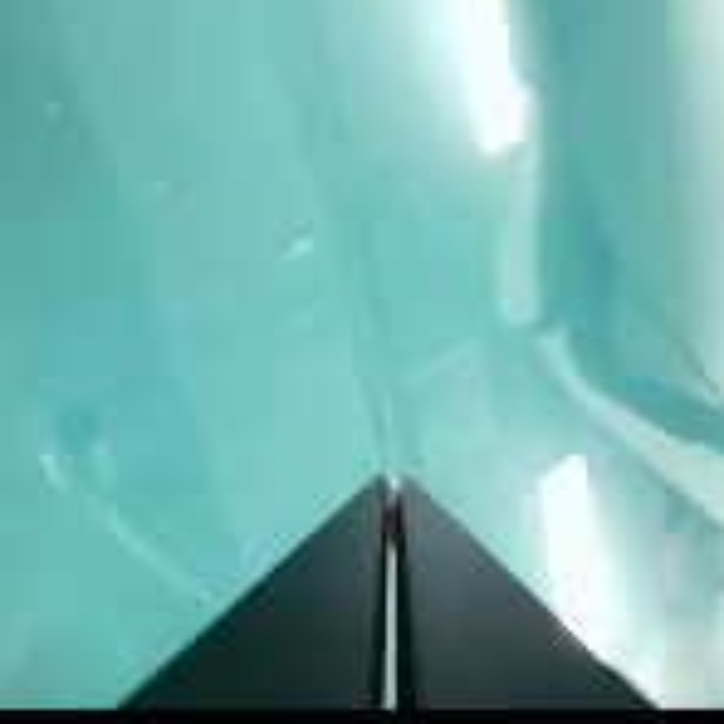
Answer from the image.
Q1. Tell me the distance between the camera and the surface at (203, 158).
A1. 33.1 centimetres

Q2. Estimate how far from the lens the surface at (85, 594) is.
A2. 34.9 centimetres

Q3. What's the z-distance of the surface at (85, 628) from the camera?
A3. 35.3 centimetres

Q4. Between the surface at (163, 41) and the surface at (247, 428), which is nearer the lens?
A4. The surface at (163, 41)

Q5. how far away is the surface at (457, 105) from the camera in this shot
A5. 38.0 centimetres

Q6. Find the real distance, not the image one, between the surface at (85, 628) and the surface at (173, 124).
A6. 15.0 centimetres

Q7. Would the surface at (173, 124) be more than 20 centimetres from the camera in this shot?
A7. Yep

